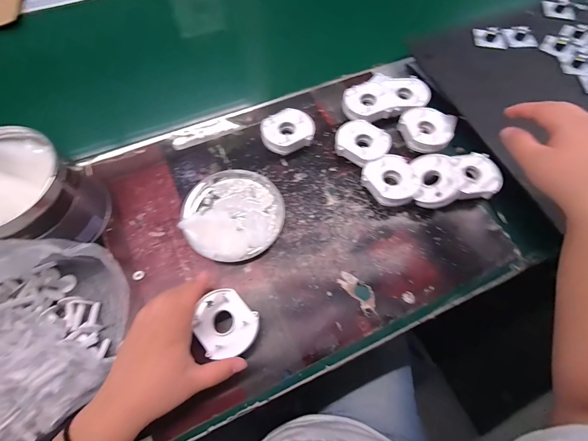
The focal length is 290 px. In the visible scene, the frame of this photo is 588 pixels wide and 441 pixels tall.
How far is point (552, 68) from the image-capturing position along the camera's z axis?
18.52 inches

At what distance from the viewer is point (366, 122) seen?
419mm

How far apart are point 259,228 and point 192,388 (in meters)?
0.189

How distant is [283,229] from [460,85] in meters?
0.371

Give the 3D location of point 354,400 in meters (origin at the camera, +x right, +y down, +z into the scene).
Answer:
(0.100, 0.296, 0.479)

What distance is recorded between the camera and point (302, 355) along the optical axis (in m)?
0.325

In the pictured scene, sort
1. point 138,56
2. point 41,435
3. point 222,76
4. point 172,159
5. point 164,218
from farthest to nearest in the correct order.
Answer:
1. point 222,76
2. point 138,56
3. point 172,159
4. point 164,218
5. point 41,435

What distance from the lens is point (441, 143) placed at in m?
0.409

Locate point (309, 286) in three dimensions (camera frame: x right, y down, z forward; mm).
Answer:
(20, 81, 357)

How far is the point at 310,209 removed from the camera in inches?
15.74

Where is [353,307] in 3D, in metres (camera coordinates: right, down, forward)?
(0.071, 0.105, 0.349)

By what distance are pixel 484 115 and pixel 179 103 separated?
91.0 centimetres

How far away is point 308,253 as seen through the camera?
376mm

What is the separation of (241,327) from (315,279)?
10.4 centimetres

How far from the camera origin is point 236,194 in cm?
40.7

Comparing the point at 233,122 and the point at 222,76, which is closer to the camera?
the point at 233,122

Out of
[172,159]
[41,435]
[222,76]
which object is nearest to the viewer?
[41,435]

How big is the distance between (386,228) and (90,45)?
78.8cm

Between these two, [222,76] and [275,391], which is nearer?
[275,391]

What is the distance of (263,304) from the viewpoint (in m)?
0.345

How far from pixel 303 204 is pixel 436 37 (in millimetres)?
370

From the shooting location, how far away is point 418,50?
19.16 inches
